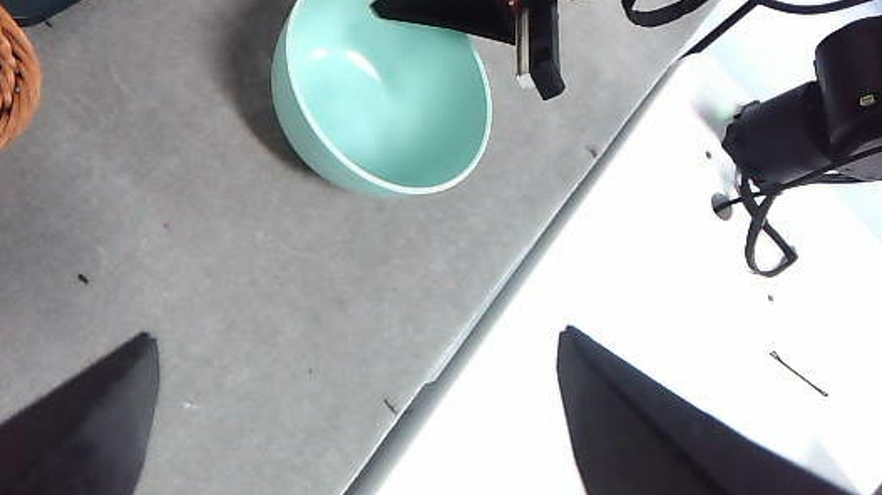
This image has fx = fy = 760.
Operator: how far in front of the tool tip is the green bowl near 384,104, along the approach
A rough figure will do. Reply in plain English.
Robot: The fingertips would draw even with the green bowl near 384,104 after a forward move of 30 centimetres.
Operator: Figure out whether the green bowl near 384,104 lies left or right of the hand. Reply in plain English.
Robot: To center on the green bowl near 384,104, the arm must translate right.
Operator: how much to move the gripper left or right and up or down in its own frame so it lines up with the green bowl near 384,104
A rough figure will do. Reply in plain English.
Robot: In the gripper's own frame, pointing the fingers straight at the green bowl near 384,104 calls for a shift of 1 centimetre right and 4 centimetres down.
